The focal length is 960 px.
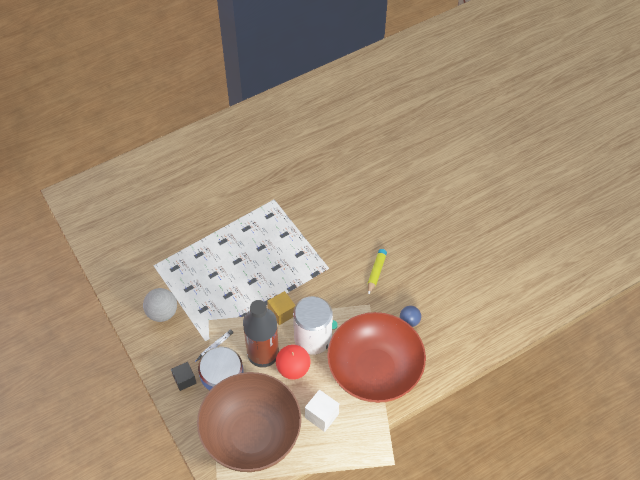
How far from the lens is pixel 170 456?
8.944 feet

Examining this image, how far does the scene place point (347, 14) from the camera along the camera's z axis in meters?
2.966

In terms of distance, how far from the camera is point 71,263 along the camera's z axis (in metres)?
3.067

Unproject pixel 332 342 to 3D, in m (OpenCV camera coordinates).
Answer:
(0.024, 0.197, 1.834)

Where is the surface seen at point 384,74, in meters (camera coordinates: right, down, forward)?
(0.153, -0.392, 2.262)

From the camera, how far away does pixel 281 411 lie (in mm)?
1786

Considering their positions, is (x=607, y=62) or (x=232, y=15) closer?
(x=607, y=62)

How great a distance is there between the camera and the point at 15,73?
3.500 metres

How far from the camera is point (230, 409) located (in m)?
1.795

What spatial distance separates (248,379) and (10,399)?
1.310m

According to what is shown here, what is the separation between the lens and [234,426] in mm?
1787

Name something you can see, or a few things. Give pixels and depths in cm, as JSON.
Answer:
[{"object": "block", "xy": [183, 376], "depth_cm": 180.7}]

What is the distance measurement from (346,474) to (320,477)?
0.243 ft

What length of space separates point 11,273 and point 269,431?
1.566 m

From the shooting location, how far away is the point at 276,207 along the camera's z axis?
2.057m

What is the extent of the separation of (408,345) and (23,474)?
4.553 ft

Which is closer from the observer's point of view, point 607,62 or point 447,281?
point 447,281

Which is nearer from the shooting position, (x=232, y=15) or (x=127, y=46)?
(x=232, y=15)
